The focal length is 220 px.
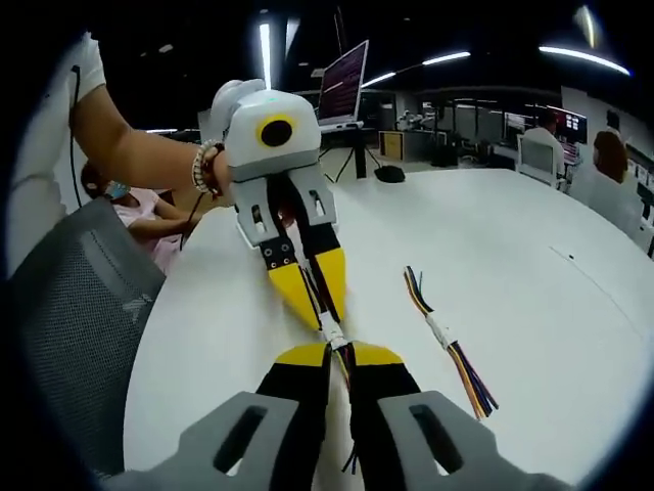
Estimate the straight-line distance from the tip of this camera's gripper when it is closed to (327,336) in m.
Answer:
0.02

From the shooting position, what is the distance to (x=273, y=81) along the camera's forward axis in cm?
375.2

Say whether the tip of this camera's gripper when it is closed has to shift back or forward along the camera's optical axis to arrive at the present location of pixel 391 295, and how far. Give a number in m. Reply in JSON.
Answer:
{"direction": "forward", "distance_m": 0.067}

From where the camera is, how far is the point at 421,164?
12.903 feet

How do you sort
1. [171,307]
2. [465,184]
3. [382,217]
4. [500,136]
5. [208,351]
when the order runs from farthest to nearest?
[500,136] → [465,184] → [382,217] → [171,307] → [208,351]

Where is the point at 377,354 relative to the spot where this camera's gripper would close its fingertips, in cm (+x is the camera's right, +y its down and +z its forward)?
(0.8, -0.7, -3.9)

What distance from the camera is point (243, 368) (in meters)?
0.14

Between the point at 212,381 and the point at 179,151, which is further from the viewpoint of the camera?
the point at 179,151

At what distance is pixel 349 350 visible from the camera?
111 millimetres

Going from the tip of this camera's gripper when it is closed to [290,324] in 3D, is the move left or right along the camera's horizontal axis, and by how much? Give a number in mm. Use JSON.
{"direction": "left", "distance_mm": 49}

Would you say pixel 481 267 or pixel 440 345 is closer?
pixel 440 345

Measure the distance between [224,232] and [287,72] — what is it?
5.20 m

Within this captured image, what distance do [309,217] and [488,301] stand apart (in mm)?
183

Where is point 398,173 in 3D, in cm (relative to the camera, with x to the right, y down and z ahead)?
(15.9, -18.9, 50.5)

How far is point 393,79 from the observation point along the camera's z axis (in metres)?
3.96

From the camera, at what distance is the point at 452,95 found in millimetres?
3579

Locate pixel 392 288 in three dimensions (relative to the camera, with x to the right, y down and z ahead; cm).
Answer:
(5.6, 3.9, 20.1)

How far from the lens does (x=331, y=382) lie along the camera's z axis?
0.13m

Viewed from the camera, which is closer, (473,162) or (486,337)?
(486,337)

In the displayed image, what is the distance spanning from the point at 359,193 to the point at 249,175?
0.32m

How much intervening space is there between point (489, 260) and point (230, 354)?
0.967 feet

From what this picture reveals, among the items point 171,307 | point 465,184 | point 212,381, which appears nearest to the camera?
point 212,381

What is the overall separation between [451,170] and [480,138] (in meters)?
4.72

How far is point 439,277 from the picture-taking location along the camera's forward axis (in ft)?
0.67

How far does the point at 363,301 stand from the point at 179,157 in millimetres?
286

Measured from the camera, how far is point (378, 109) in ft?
13.94

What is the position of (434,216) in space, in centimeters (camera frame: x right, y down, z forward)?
(16.6, -5.3, 32.9)
